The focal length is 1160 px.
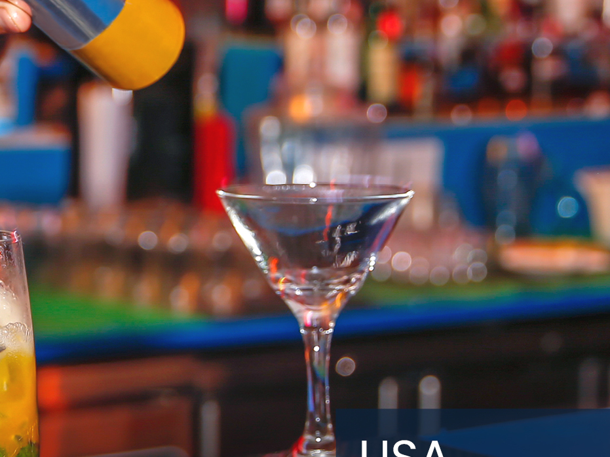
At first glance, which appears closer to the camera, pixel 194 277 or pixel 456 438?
pixel 456 438

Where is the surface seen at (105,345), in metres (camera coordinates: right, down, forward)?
(-0.37, 0.22, 2.17)

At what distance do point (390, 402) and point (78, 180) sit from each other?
3.26ft

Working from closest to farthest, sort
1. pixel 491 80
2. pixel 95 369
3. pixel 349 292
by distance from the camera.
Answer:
pixel 349 292, pixel 95 369, pixel 491 80

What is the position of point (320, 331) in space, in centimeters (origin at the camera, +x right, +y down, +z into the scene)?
(1, 8, 95)

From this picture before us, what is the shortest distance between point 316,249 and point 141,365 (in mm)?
1327

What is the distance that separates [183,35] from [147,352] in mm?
1213

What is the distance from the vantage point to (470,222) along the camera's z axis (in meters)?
3.55

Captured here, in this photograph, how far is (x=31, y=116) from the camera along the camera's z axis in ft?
9.44

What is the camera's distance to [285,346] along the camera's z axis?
2361 mm

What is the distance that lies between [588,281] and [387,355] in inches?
26.5

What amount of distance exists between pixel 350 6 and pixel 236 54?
13.4 inches

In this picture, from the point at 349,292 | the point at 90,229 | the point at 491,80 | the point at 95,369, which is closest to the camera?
the point at 349,292

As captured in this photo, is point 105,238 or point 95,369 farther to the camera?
point 105,238

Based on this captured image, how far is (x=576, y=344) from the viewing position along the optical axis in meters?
2.74

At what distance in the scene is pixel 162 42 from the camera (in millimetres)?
1044

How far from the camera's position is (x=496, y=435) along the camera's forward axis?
3.73ft

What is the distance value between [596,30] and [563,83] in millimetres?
177

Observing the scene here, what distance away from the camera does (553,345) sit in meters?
2.70

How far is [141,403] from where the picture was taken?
2.19 m

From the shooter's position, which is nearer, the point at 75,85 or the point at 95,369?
the point at 95,369

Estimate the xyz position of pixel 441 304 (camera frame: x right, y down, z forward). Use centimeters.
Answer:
(30, 17, 257)

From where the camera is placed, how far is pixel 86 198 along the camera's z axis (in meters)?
2.85
